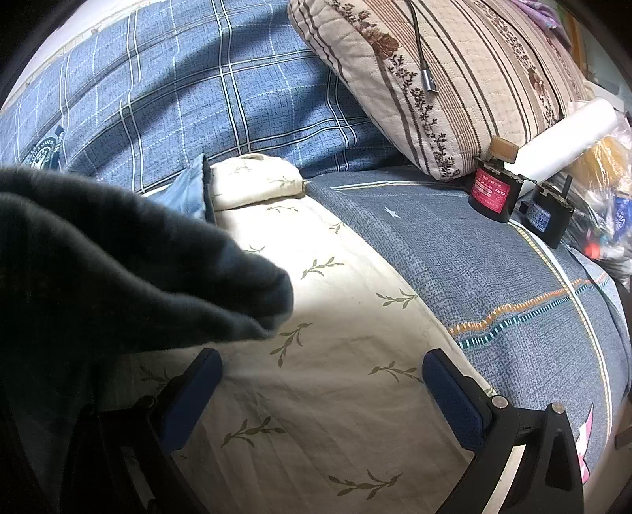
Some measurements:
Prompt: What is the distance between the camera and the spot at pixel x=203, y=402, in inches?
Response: Close to 3.3 inches.

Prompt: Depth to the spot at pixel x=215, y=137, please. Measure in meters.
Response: Roughly 0.255 meters from the viewpoint.

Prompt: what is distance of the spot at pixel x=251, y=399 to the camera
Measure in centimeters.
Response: 9.7 centimeters from the camera.

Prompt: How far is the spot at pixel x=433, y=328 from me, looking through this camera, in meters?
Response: 0.120 meters, roughly.

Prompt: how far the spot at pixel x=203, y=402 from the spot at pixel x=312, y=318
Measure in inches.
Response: I get 2.7 inches.

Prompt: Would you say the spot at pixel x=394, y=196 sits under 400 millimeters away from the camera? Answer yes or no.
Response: Yes.

